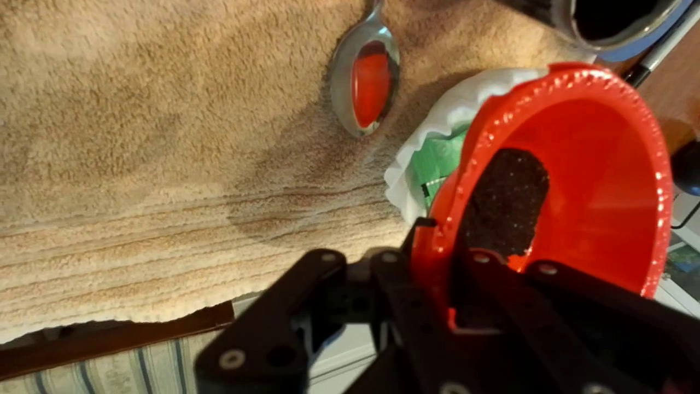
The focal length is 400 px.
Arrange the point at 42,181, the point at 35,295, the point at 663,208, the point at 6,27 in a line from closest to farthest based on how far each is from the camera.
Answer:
the point at 6,27 → the point at 663,208 → the point at 42,181 → the point at 35,295

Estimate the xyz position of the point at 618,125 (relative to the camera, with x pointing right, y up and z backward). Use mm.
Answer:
(107, 29, -162)

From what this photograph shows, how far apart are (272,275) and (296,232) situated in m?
0.047

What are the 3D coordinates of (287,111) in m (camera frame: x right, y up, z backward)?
(-0.037, 0.049, -0.226)

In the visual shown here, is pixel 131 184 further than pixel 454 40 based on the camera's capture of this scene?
No

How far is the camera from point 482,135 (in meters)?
0.134

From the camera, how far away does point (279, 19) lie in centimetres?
19.3

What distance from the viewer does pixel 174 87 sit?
193 mm

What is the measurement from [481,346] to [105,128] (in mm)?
190

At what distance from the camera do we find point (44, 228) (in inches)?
8.35

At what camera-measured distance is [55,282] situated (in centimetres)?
23.5

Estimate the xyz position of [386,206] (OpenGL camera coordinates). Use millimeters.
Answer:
(26, -7, -321)

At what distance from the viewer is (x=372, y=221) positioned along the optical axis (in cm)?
32.6

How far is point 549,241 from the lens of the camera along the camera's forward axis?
0.204 meters

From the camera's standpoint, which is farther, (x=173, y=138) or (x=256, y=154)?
(x=256, y=154)

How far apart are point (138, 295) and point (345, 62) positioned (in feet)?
0.668

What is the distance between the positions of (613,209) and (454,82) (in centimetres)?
12.6

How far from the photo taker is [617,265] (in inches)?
7.36

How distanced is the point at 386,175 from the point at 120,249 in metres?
0.166

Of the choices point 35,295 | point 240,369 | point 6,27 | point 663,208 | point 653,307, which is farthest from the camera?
point 35,295

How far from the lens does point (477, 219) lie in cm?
18.4

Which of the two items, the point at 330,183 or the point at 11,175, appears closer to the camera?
the point at 11,175

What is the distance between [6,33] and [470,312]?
0.197m
